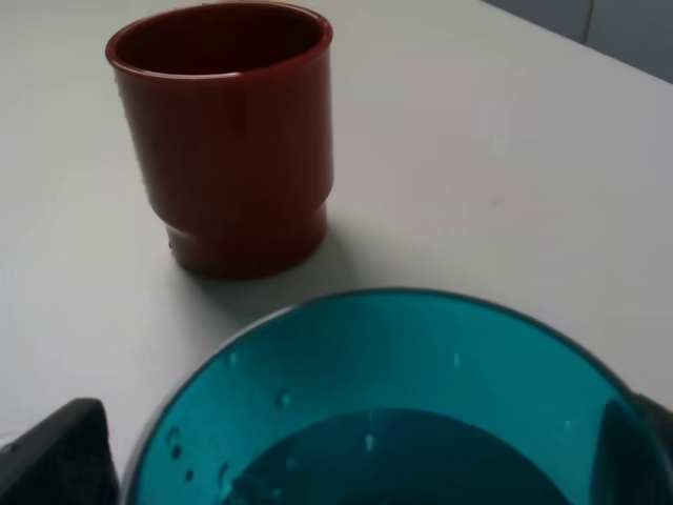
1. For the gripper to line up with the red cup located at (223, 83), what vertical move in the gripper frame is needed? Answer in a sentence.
In end-effector coordinates, the vertical delta from the gripper's pointing axis to the red cup located at (223, 83) is 4.5 cm up.
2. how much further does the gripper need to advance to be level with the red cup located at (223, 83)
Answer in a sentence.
Depth-wise, along the approach, the red cup located at (223, 83) lies in front of the fingers by 11.1 cm.
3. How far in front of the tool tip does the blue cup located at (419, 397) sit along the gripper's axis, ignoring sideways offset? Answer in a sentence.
The remaining forward travel before the fingers are even with the blue cup located at (419, 397) is 0.6 cm.
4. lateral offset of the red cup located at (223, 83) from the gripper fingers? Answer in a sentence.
Seen from the wrist camera, the red cup located at (223, 83) is offset from the fingertips by 3.6 cm left.
